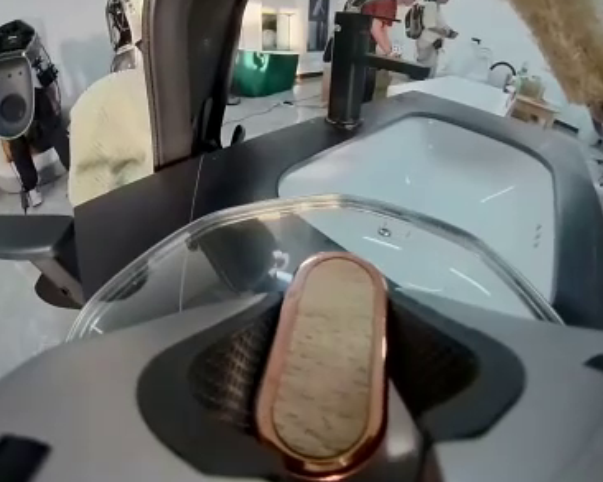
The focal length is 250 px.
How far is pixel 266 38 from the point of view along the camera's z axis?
9.386ft

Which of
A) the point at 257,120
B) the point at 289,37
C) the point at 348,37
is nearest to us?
the point at 348,37

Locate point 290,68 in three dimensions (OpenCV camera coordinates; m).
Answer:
(-0.195, -2.258, 2.749)

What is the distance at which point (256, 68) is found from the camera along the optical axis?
2.445 meters

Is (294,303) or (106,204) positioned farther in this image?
(106,204)

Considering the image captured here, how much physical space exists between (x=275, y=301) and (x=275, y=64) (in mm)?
3284

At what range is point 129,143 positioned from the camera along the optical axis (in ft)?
1.898

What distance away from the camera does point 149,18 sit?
0.147 metres

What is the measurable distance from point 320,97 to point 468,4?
2.977 meters

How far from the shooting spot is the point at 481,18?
2.139 meters

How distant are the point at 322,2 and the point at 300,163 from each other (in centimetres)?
447.3

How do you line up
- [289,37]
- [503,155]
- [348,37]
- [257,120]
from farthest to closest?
[289,37]
[257,120]
[503,155]
[348,37]

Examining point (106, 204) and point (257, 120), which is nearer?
point (106, 204)

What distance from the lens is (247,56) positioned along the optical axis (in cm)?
234.4

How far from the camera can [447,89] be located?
1.403 metres

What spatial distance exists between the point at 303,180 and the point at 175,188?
144 mm

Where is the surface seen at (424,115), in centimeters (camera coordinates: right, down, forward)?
(26.9, -26.3, 44.9)

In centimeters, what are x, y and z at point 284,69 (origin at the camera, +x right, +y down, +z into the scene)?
(-27.7, -217.7, 268.8)

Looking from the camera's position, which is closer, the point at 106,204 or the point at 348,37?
the point at 106,204

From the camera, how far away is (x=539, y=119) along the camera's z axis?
7.304 feet

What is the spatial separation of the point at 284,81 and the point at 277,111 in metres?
0.735

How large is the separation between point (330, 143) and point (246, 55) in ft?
9.533

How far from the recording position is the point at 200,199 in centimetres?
24.4
